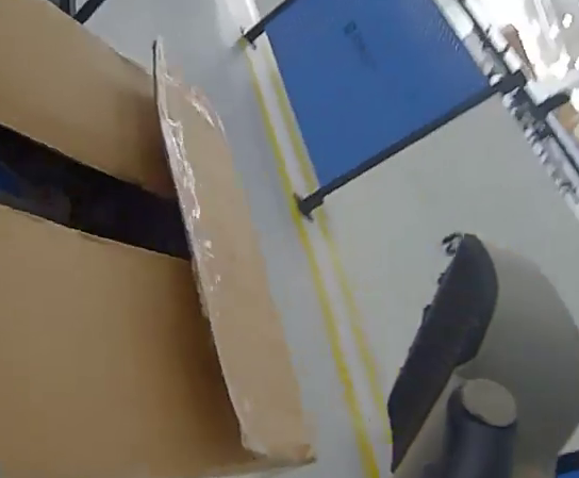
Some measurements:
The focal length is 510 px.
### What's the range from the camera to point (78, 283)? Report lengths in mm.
228 mm

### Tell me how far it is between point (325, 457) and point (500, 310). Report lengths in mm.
1750 mm

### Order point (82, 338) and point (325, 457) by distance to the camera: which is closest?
point (82, 338)

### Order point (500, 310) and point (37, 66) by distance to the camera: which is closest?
point (500, 310)

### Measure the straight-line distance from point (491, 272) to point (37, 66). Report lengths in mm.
298 mm

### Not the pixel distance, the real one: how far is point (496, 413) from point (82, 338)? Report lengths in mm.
189 mm

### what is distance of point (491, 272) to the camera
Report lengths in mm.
90 mm

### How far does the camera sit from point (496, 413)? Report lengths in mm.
75 mm

